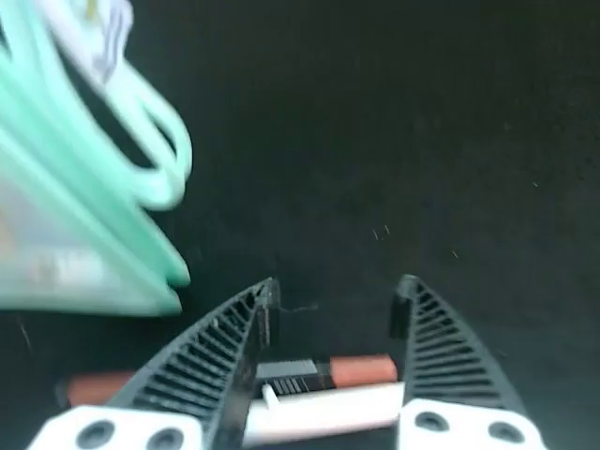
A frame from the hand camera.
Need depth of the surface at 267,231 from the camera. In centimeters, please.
22.6 cm

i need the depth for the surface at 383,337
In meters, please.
0.194 m

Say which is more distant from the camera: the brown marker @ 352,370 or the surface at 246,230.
the surface at 246,230

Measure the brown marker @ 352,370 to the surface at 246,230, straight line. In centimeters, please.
9.1 cm

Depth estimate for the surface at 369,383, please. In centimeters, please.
18.5 cm

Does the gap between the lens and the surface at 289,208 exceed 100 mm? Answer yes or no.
yes

